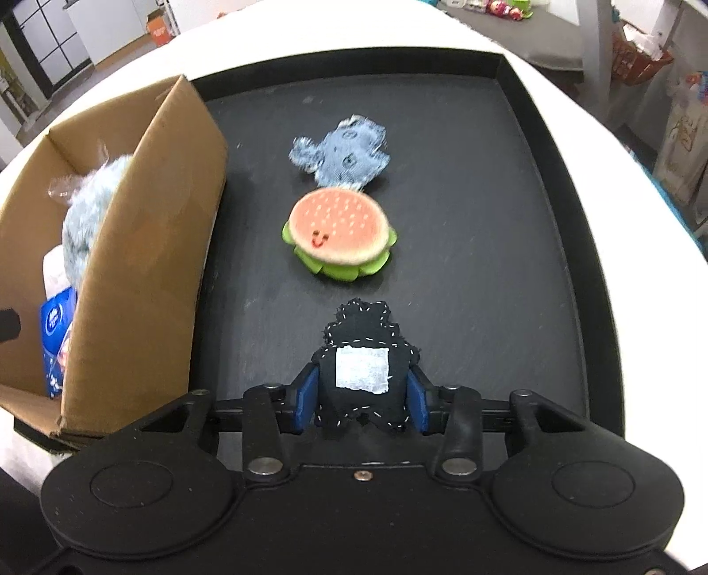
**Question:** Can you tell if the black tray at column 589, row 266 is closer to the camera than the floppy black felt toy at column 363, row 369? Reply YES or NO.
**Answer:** NO.

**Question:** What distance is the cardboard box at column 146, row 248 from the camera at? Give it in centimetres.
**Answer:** ~12.2 cm.

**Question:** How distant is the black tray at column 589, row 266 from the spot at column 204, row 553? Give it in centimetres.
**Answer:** ~21.3 cm.

